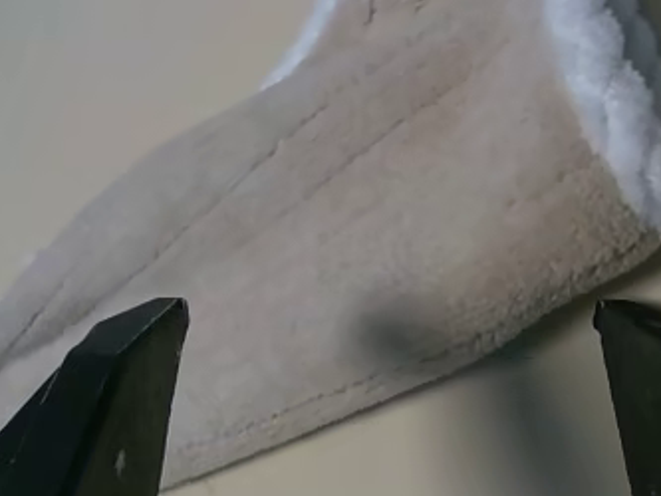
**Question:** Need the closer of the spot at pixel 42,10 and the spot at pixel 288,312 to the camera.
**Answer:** the spot at pixel 288,312

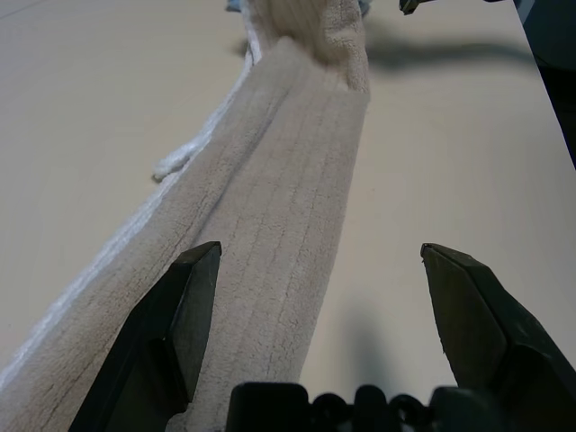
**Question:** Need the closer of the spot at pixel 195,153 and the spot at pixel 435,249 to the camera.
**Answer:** the spot at pixel 435,249

